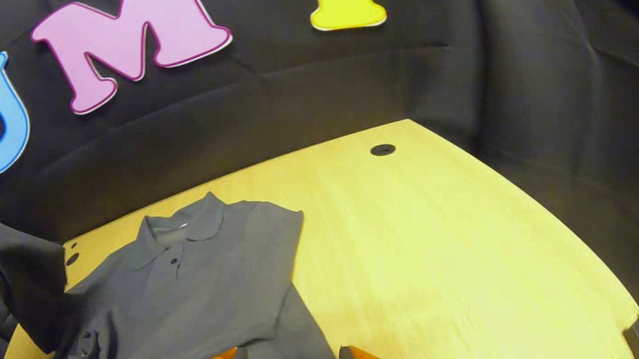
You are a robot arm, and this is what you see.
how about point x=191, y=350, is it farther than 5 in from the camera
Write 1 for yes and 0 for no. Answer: 1
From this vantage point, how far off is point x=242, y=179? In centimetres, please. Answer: 63.6 cm
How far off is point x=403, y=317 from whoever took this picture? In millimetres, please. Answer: 238 mm
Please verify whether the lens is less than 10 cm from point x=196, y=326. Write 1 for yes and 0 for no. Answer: 0
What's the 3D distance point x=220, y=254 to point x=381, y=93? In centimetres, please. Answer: 53.3 cm
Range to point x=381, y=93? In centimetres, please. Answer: 66.1 cm
